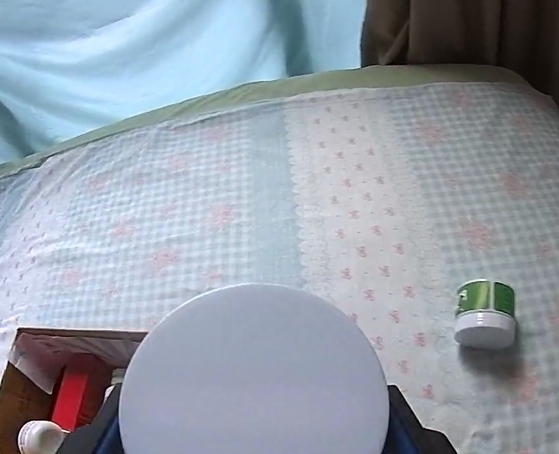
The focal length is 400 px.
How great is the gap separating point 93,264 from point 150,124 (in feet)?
1.158

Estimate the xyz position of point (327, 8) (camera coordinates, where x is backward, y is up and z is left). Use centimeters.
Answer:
(-88.2, 54.9, -12.5)

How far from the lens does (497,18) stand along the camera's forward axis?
2.225 feet

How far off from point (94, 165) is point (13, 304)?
0.327 m

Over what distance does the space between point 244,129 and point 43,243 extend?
1.417ft

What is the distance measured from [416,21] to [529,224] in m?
0.465

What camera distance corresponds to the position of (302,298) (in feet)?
0.339

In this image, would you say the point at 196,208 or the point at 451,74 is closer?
the point at 196,208

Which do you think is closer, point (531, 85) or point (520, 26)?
point (520, 26)

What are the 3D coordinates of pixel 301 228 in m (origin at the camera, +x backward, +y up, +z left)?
(-0.549, -0.002, -0.029)

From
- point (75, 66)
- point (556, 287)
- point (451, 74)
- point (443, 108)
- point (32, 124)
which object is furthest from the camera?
point (32, 124)

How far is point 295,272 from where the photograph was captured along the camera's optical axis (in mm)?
507

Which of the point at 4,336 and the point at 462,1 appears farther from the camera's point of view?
the point at 462,1

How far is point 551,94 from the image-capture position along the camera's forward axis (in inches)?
28.18

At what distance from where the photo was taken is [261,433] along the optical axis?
0.083 m

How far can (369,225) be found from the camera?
52.9 cm

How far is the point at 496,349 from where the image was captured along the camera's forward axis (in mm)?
391

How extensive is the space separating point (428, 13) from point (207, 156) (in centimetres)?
52.0

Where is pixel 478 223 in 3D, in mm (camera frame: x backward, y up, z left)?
(-494, 13, -268)

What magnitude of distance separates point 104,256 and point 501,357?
58.3cm

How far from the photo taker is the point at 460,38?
727 mm

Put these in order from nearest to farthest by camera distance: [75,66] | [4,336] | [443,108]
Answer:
1. [4,336]
2. [443,108]
3. [75,66]

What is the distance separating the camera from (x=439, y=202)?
52.9 cm
